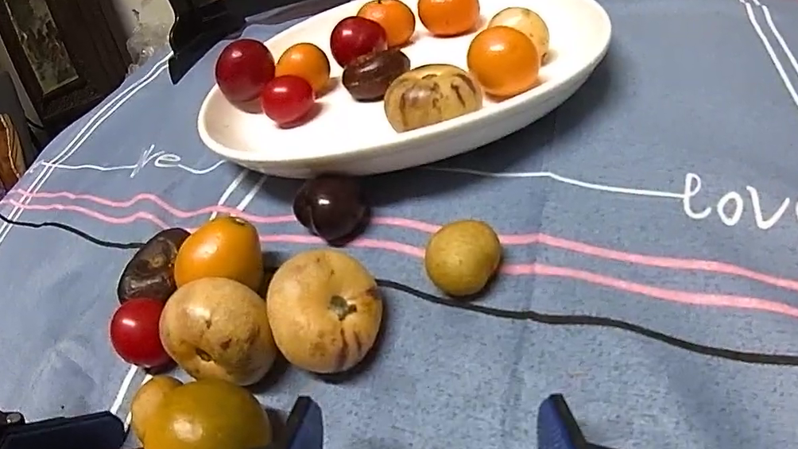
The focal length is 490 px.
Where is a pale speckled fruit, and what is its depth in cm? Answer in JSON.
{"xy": [462, 254], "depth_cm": 16.7}
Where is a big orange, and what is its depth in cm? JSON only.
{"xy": [224, 247], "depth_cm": 17.9}
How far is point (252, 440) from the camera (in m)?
0.136
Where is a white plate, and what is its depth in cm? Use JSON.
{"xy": [374, 143], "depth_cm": 18.7}
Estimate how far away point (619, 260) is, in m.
0.168
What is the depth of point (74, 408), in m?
0.180
